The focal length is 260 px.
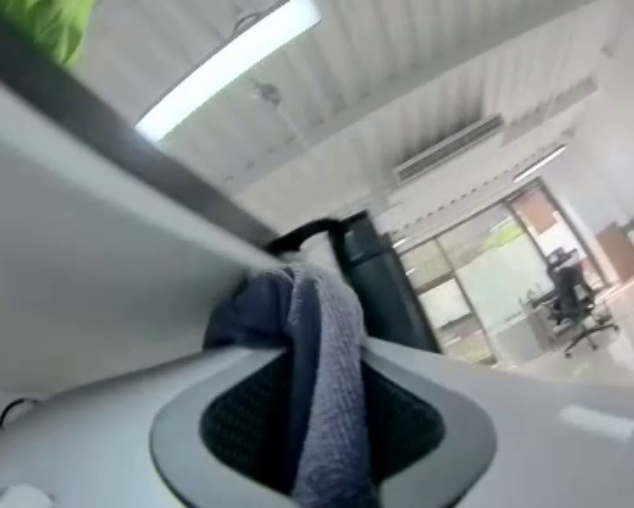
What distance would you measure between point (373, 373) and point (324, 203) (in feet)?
10.608

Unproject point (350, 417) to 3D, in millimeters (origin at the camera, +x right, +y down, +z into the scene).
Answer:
(11, 55, 84)

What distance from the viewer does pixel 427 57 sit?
178.5 cm

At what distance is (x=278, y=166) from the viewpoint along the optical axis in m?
2.262

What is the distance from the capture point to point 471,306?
4030 millimetres

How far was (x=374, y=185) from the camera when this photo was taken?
3261mm

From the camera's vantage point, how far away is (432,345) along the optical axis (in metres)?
0.136

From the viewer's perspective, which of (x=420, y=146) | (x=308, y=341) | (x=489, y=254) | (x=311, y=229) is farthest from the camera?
(x=489, y=254)

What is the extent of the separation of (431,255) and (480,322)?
1375 millimetres

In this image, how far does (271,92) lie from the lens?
1334 millimetres

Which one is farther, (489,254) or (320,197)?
(489,254)

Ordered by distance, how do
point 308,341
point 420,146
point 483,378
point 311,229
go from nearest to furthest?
point 483,378
point 308,341
point 311,229
point 420,146

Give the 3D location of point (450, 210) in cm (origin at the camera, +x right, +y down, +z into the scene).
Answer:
(235.9, -72.0, 437.9)

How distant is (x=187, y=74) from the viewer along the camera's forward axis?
3.484 ft

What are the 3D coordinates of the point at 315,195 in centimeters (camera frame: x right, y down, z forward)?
(-1.8, -67.3, 303.4)

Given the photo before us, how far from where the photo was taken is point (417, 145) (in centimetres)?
276.6

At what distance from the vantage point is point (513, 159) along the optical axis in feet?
11.461

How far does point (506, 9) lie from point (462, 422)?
3.007 meters

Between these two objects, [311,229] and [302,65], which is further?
[302,65]

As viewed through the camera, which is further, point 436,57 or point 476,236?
point 476,236

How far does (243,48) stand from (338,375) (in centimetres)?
142.9

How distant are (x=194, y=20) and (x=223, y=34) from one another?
0.201m

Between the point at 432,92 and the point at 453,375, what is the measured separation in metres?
2.760
